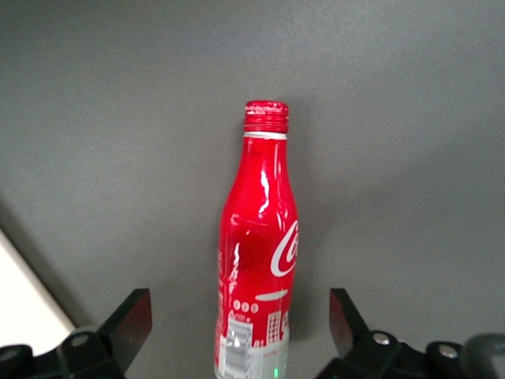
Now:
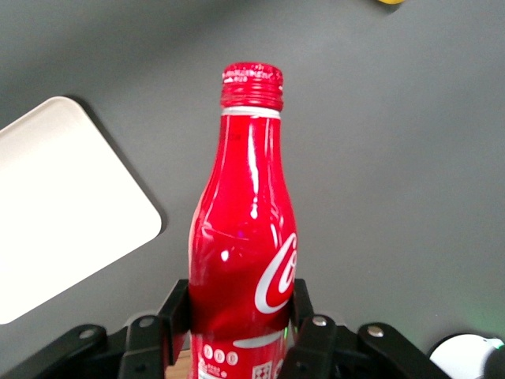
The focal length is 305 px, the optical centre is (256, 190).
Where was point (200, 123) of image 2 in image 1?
[173, 138]
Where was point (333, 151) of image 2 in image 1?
[478, 203]
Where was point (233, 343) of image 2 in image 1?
moved
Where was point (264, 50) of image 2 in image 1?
out of view
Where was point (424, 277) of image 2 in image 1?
out of view
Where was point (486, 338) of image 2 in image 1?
out of view
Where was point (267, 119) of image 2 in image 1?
moved
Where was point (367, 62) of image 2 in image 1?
out of view
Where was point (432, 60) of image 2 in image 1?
out of view
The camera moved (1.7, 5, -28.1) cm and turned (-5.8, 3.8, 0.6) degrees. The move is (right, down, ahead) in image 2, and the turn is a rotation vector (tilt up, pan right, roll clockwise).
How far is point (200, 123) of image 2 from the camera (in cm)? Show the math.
Match in image 1: (173, 138)
Lens distortion: small
Without the rotation = (173, 138) rotated by (5.8, -3.8, -0.6) degrees = (148, 105)
Shift in x = 148 - 200 = -52 px
Pixels from centre = 148 - 256 = -108 px
Depth = (focal length * move right - pixels from centre * move ahead) / shift = (305 * 1.7 - (-108) * (-28.1)) / (-52) = (518.5 - 3034.8) / (-52) = -2516.3 / (-52) = 48.4 cm
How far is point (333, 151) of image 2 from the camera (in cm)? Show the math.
Match in image 1: (478, 203)
Lens distortion: small
Without the rotation = (478, 203) rotated by (5.8, -3.8, -0.6) degrees = (449, 170)
Shift in x = 449 - 333 = 116 px
Pixels from centre = 449 - 256 = 193 px
Depth = (focal length * move right - pixels from centre * move ahead) / shift = (305 * 1.7 - 193 * (-28.1)) / 116 = (518.5 - (-5423.3)) / 116 = 5941.8 / 116 = 51.2 cm
